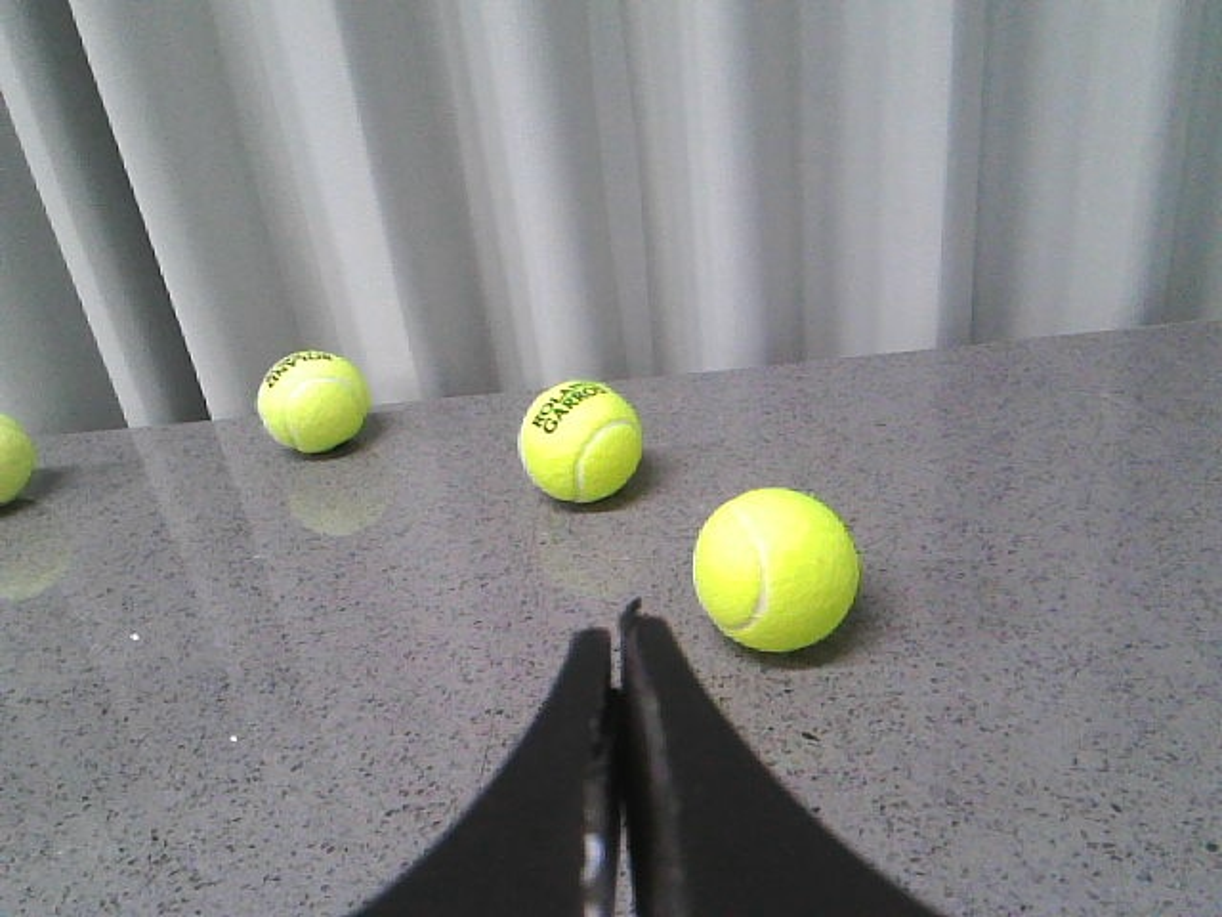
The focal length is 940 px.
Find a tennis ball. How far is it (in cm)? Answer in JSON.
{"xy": [774, 562], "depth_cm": 36.3}
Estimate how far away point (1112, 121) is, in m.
0.614
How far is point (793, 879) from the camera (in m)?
0.064
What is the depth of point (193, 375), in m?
0.738
